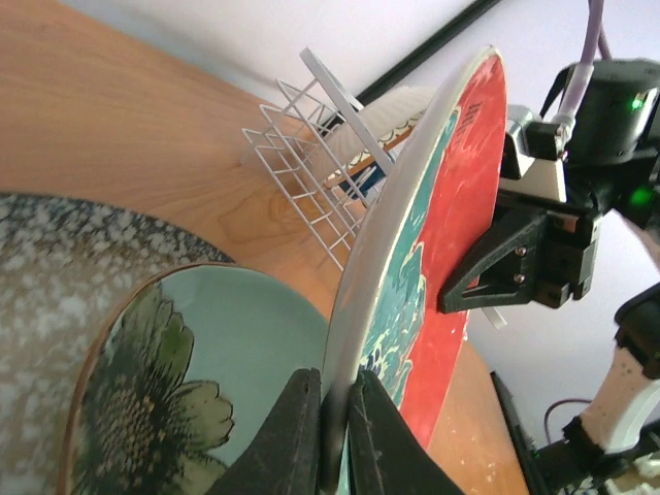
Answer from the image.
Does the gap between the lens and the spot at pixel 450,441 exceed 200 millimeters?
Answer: Yes
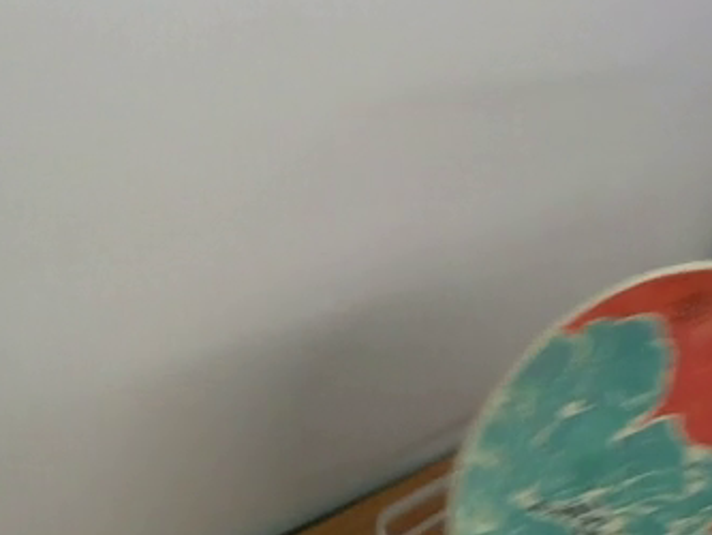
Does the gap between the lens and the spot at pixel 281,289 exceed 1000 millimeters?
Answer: No
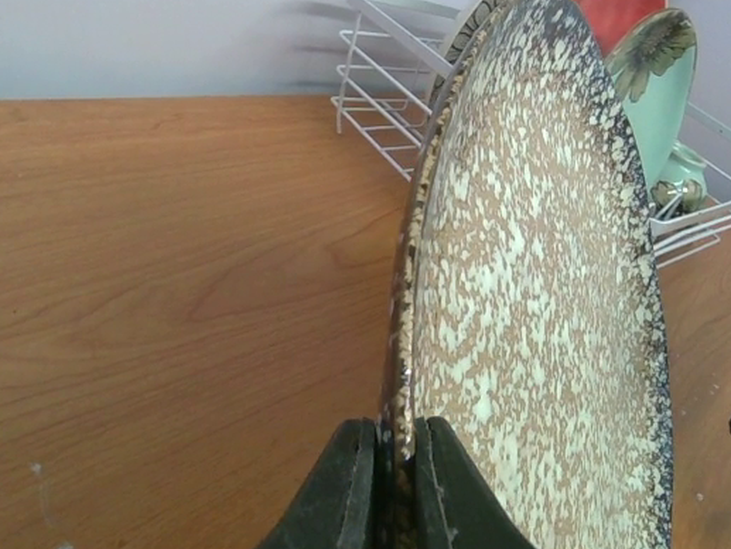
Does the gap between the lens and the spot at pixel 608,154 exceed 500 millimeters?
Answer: No
